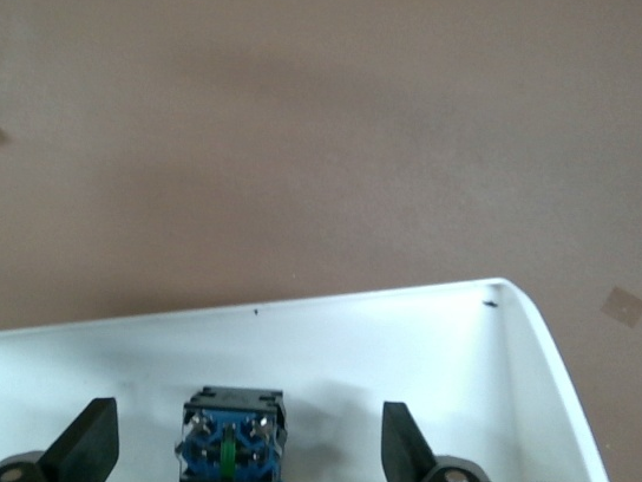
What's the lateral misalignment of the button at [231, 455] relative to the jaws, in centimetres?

It's 0.8 cm left.

